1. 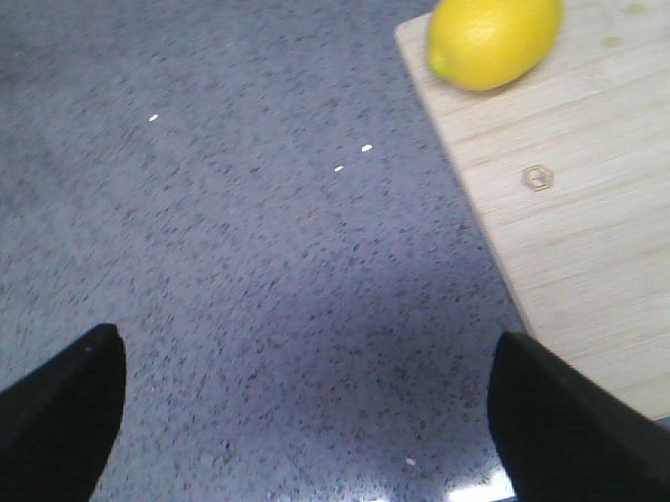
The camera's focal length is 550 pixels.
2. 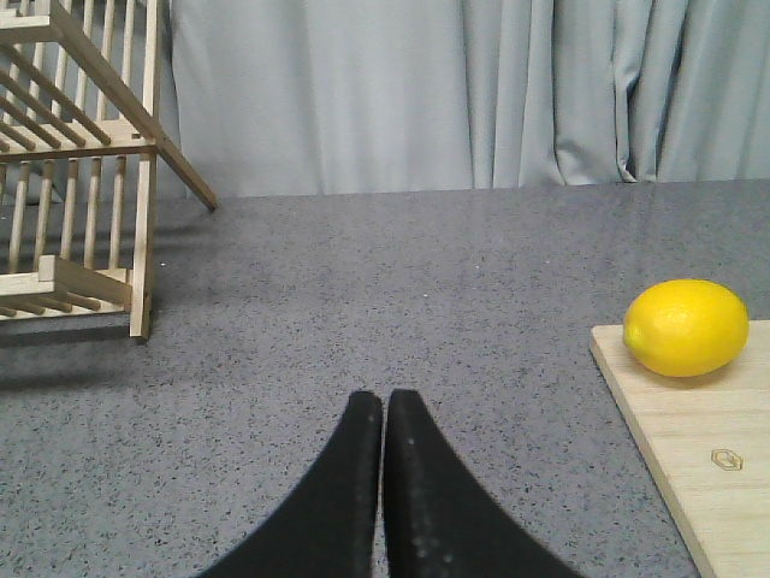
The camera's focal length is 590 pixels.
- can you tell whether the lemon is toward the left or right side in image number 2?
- right
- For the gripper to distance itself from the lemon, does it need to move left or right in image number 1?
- left
